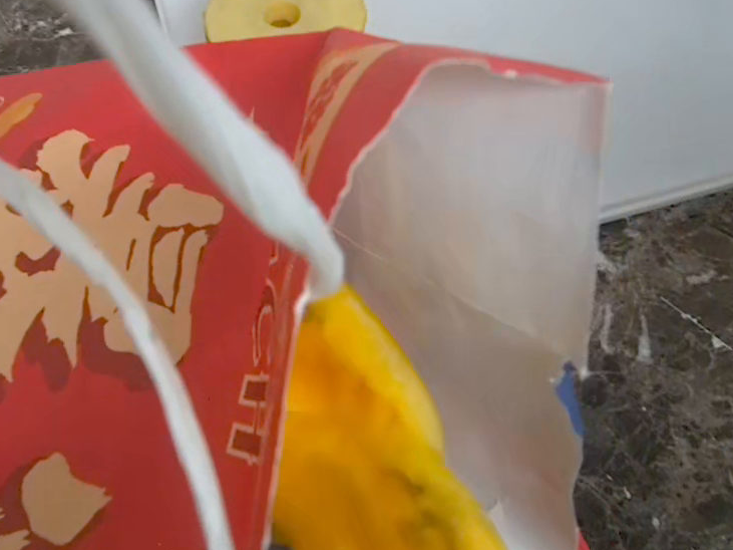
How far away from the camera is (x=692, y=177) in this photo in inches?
15.47

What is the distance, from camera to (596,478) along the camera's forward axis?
1.033ft

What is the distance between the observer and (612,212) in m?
0.38

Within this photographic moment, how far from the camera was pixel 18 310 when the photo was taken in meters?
0.15

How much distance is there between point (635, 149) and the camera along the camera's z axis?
0.40 m

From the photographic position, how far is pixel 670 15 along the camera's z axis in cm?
45.2
